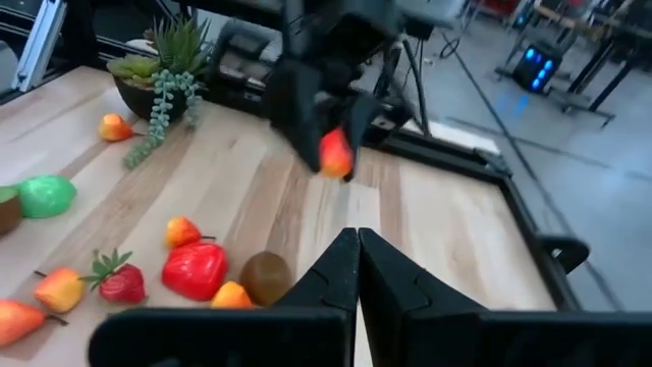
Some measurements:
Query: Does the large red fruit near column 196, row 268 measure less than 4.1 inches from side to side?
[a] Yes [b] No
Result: [a] Yes
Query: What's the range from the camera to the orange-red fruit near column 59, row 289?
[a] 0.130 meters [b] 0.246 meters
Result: [b] 0.246 meters
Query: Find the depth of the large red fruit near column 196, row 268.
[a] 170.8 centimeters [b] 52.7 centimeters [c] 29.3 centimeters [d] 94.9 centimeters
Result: [c] 29.3 centimeters
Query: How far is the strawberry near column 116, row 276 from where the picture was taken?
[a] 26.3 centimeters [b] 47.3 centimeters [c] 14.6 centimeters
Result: [a] 26.3 centimeters
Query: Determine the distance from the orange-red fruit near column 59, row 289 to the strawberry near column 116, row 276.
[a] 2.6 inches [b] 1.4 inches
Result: [b] 1.4 inches
